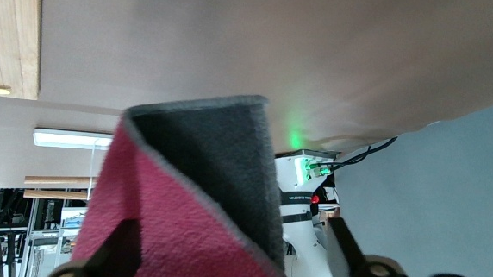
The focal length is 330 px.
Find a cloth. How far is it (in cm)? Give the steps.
Location: (188, 171)
Endpoints: (90, 203), (279, 201)
Size in the image = √((279 - 90)² + (203 - 201)²) = 189 px
True size ≈ 9.3 cm
Depth = focal length · true size / size in the image = 330 · 9.3 / 189 = 16.2 cm
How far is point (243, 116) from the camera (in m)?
0.182
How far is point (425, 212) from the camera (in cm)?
122.2
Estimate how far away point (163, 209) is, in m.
0.158
